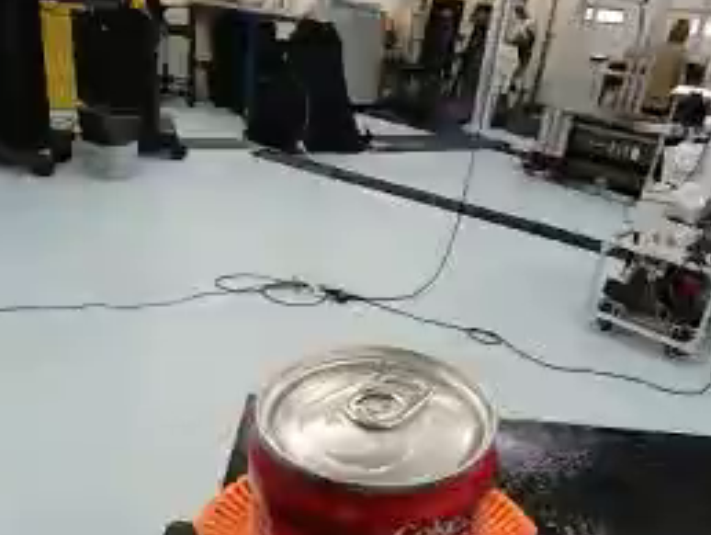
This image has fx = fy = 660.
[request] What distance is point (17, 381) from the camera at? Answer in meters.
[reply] 1.919 meters from the camera.
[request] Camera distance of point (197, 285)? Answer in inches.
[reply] Maybe 109.5 inches.
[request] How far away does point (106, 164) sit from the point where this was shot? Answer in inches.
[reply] Estimated at 162.5 inches.
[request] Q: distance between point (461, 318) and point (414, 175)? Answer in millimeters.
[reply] Roughly 2698 millimeters.
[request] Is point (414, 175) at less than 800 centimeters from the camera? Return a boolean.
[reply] true
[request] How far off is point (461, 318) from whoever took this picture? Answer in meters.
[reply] Around 2.810 meters.
